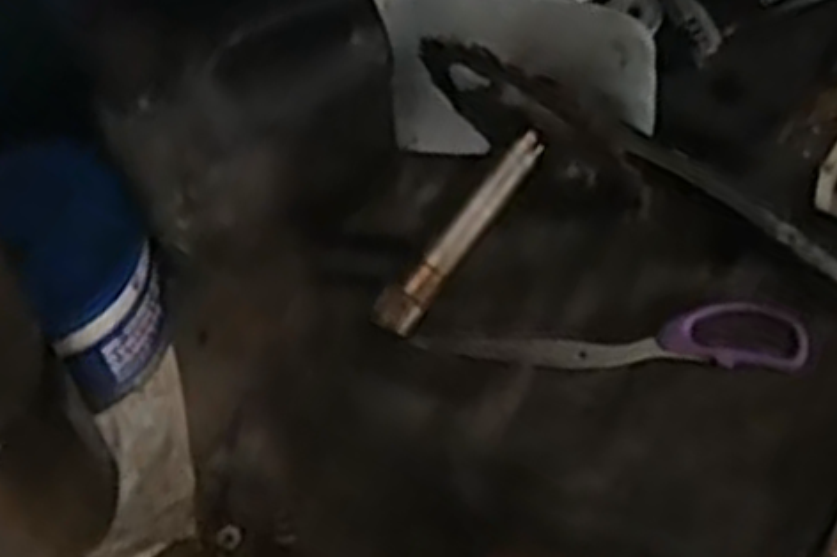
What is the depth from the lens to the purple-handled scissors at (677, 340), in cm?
64.0
